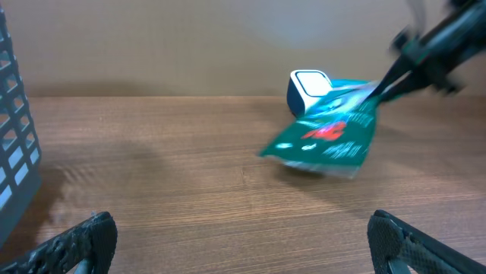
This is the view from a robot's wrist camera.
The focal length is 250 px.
Report fingertip-to-packet near (321, 145) range. Reply in plain English. Answer: Close to 25.2 centimeters.
